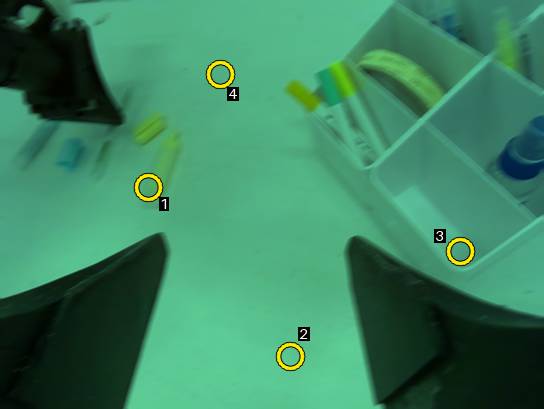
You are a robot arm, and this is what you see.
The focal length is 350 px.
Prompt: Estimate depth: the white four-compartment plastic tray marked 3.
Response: About 28.5 centimeters.

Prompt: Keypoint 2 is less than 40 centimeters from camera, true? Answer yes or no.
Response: Yes.

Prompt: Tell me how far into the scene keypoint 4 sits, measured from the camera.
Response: About 47.1 centimeters.

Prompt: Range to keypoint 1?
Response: About 39.9 centimeters.

